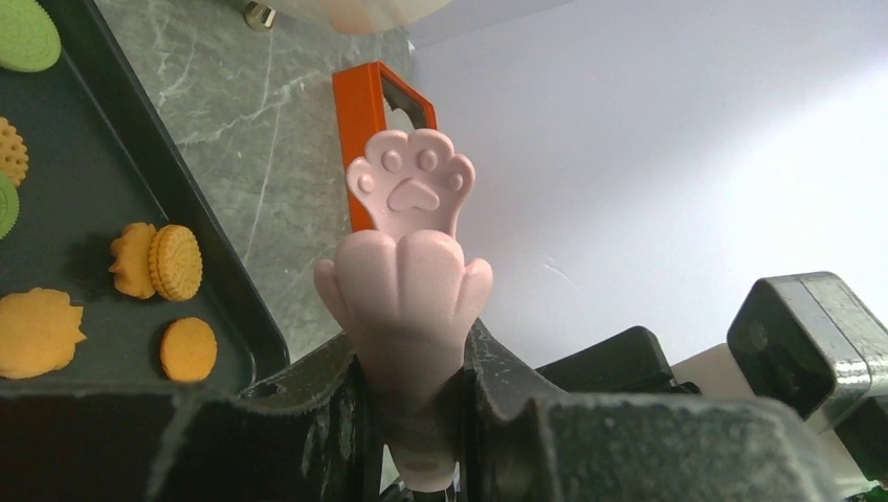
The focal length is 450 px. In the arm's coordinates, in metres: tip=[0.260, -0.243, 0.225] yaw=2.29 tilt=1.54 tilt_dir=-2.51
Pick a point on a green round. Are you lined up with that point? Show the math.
Green round: at (28, 33)
Spot straight below the gripper: (28, 366)
Gap right in the image ≈ -0.073 m
Gap up in the image ≈ 0.152 m
Image right, in the arm's axes = (cos(yaw), sin(yaw)) = (cos(2.29), sin(2.29)) = (-0.659, 0.752)
Image up, in the arm's axes = (-sin(yaw), cos(yaw)) = (-0.752, -0.659)
Move = gap right * image right + gap up * image up = -0.073 * (-0.659, 0.752) + 0.152 * (-0.752, -0.659) = (-0.066, -0.155) m
Goal = tip + move = (0.260, -0.243) + (-0.066, -0.155) = (0.194, -0.398) m
Distance to move = sqrt((-0.066)^2 + (-0.155)^2) = 0.168 m
Lined up (within 0.02 m)? 0.168 >= 0.02, so no
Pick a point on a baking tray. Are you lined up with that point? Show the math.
Baking tray: at (109, 180)
Spot straight below the gripper: (28, 366)
Gap right in the image ≈ -0.004 m
Gap up in the image ≈ 0.115 m
Image right, in the arm's axes = (cos(yaw), sin(yaw)) = (cos(2.29), sin(2.29)) = (-0.659, 0.752)
Image up, in the arm's axes = (-sin(yaw), cos(yaw)) = (-0.752, -0.659)
Move = gap right * image right + gap up * image up = -0.004 * (-0.659, 0.752) + 0.115 * (-0.752, -0.659) = (-0.084, -0.079) m
Goal = tip + move = (0.260, -0.243) + (-0.084, -0.079) = (0.176, -0.322) m
Distance to move = sqrt((-0.084)^2 + (-0.079)^2) = 0.115 m
Lined up (within 0.02 m)? 0.115 >= 0.02, so no
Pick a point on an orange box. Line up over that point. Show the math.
Orange box: at (368, 84)
Spot straight below the gripper: (28, 366)
Gap right in the image ≈ 0.153 m
Gap up in the image ≈ 0.384 m
Image right, in the arm's axes = (cos(yaw), sin(yaw)) = (cos(2.29), sin(2.29)) = (-0.659, 0.752)
Image up, in the arm's axes = (-sin(yaw), cos(yaw)) = (-0.752, -0.659)
Move = gap right * image right + gap up * image up = 0.153 * (-0.659, 0.752) + 0.384 * (-0.752, -0.659) = (-0.390, -0.138) m
Goal = tip + move = (0.260, -0.243) + (-0.390, -0.138) = (-0.130, -0.381) m
Distance to move = sqrt((-0.390)^2 + (-0.138)^2) = 0.414 m
Already lined up (within 0.02 m)? 0.414 >= 0.02, so no
